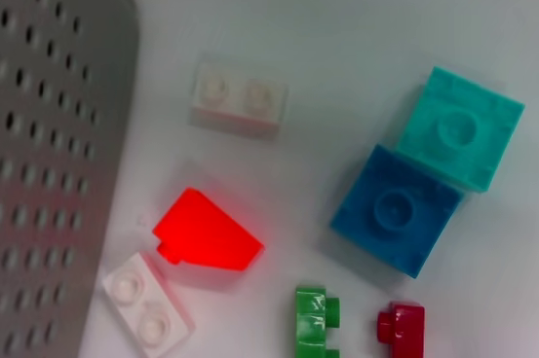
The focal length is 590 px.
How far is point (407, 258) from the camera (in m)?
0.191
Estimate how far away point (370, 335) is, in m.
0.196
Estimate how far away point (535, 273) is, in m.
0.196
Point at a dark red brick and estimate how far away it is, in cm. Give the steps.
Location: (402, 325)
Edge pixels: (376, 330), (424, 330)
Apparent size = 424 − 376 = 48 px
Real size ≈ 1.5 cm
Depth = focal length × real size ÷ apparent size = 590 × 1.5 ÷ 48 = 18.4 cm
